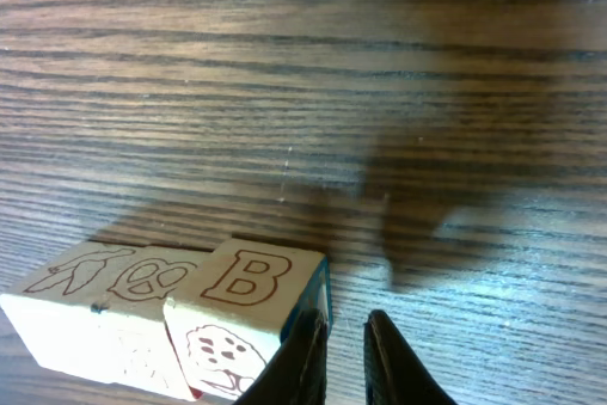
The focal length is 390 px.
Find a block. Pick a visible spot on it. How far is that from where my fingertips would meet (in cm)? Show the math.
Where the fingertips would meet: pixel (342, 330), depth ≈ 9.5 cm
Block: pixel (233, 308), depth ≈ 8.8 cm
Ahead = object depth − fingertip depth = 8.8 − 9.5 = -0.7 cm
Right of the fingertips ≈ -2.5 cm
Down from the fingertips ≈ -0.7 cm
Distance = √(ahead² + right² + down²) = √((-0.7)² + (-2.5)² + (-0.7)²) = 2.7 cm
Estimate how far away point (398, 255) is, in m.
0.099
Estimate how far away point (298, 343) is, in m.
0.074
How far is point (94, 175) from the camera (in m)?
0.120
